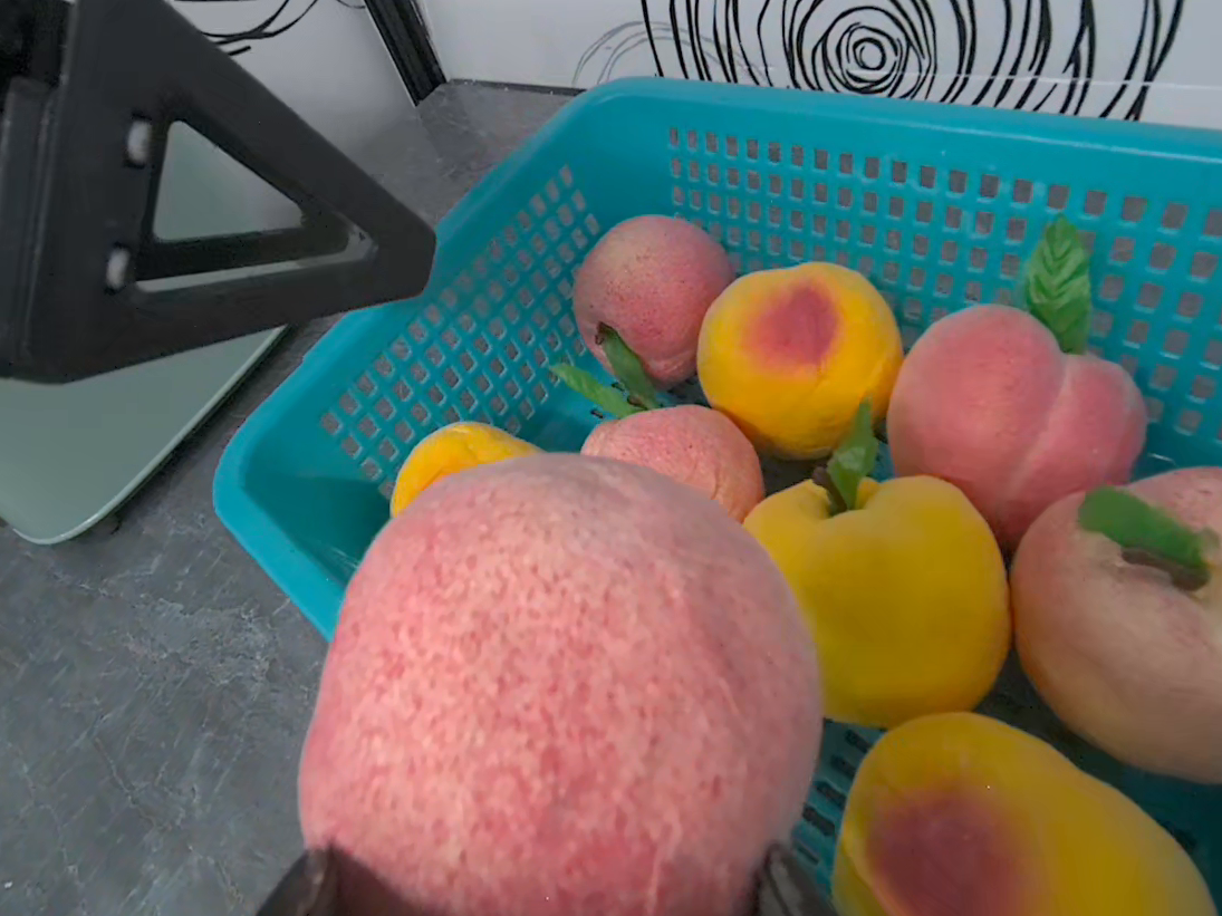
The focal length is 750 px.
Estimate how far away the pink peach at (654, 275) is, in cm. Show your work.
Real size ≈ 5.7 cm
Endpoints: (626, 343), (678, 219)
Apparent size = √((678 − 626)² + (343 − 219)²) = 134 px
Distance from the camera = focal length × real size / apparent size = 750 × 5.7 / 134 = 31.9 cm
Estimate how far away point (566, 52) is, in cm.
63.4
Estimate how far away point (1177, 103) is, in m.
0.38
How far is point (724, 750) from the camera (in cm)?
8.4
